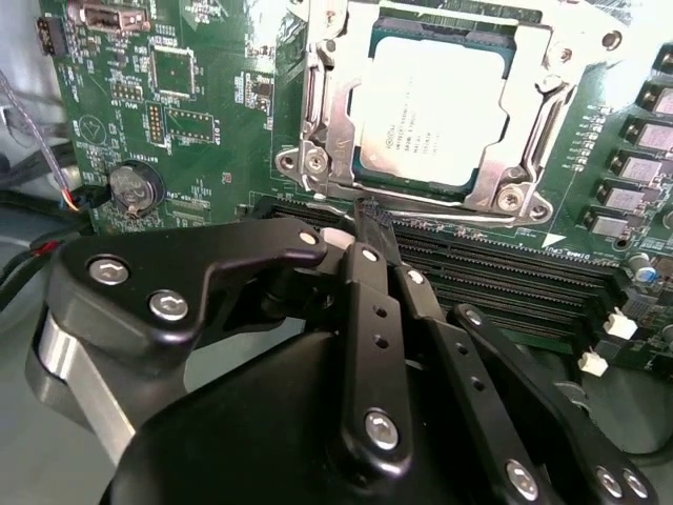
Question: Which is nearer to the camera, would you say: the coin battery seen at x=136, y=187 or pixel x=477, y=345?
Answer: pixel x=477, y=345

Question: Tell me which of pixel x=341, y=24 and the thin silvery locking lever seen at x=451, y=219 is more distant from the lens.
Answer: the thin silvery locking lever seen at x=451, y=219

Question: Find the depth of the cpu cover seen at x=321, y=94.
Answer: 13.8 cm

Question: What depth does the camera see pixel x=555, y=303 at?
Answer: 16.3 cm

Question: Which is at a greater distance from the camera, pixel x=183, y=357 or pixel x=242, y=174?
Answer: pixel x=242, y=174

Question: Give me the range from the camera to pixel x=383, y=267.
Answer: 11.9 cm

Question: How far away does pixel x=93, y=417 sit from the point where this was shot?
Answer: 6.9 cm

